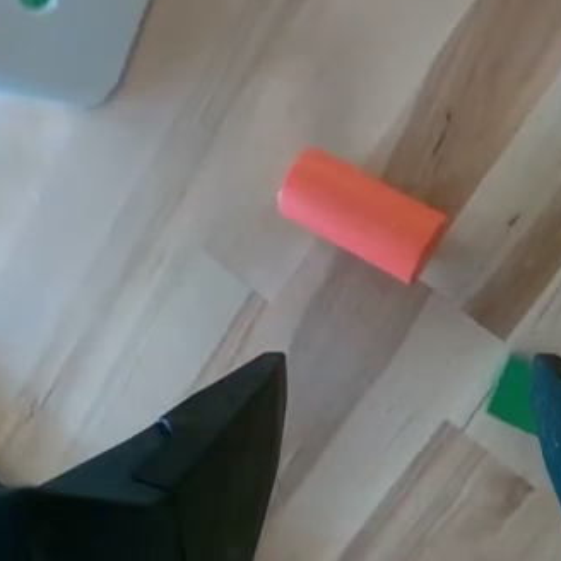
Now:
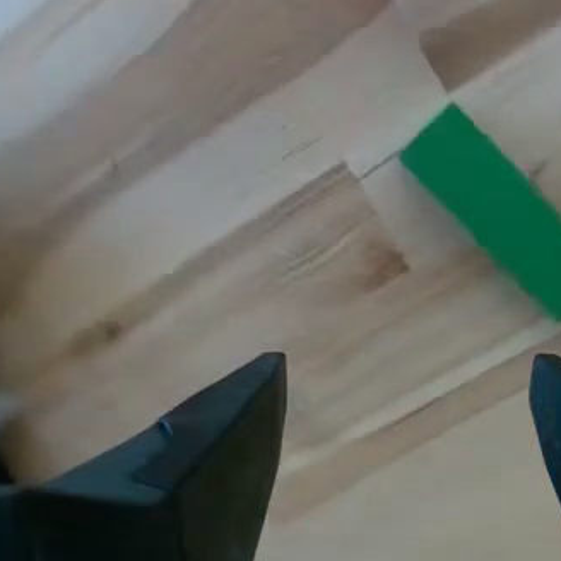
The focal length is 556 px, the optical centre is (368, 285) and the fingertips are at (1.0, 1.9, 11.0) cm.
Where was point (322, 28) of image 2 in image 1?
[389, 328]
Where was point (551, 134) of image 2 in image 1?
out of view
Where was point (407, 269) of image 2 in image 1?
[532, 488]
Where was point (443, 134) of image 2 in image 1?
[514, 379]
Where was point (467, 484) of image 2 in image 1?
out of view
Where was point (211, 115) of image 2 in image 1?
[331, 423]
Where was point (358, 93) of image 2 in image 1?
[434, 365]
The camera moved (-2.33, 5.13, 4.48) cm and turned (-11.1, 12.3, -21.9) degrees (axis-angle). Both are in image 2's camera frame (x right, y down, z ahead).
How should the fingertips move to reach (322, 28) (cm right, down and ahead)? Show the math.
In image 1: (389, 328)
Lens distortion: small
With the camera's turn undone = (389, 328) rotated by (11.1, -12.3, 21.9) degrees = (274, 204)
Shift in y = 204 - 28 = 176 px
Pixels from centre = 204 - 285 = -81 px
Depth = (focal length * move down - pixels from centre * move ahead) / shift = (556 * 5.13 - (-81) * 4.48) / 176 = (2852.28 - (-362.88)) / 176 = 3215.16 / 176 = 18.3 cm
Right of the camera = (x - centre x) * depth / focal length = (322 - 368) * 18.3 / 556 = -1.5 cm
Down from the camera = (y - centre y) * depth / focal length = (28 - 285) * 18.3 / 556 = -8.5 cm
Offset = (right, down, depth) - fingertips = (-1.5, -8.5, 18.3) - (1.0, 1.9, 11.0) = (-2.5, -10.4, 7.3) cm
Would closing now pinch that exact spot? no
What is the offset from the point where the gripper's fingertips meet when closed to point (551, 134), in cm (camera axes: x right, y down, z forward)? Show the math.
In image 1: out of view, so can't triangulate
Depth ~ 17.9 cm
Right of the camera = (x - centre x) * depth / focal length = (551 - 368) * 17.9 / 556 = 5.9 cm
Down from the camera = (y - centre y) * depth / focal length = (134 - 285) * 17.9 / 556 = -4.9 cm
Offset = (right, down, depth) - fingertips = (5.9, -4.9, 17.9) - (1.0, 1.9, 11.0) = (4.9, -6.8, 6.9) cm
Would closing now pinch that exact spot? no
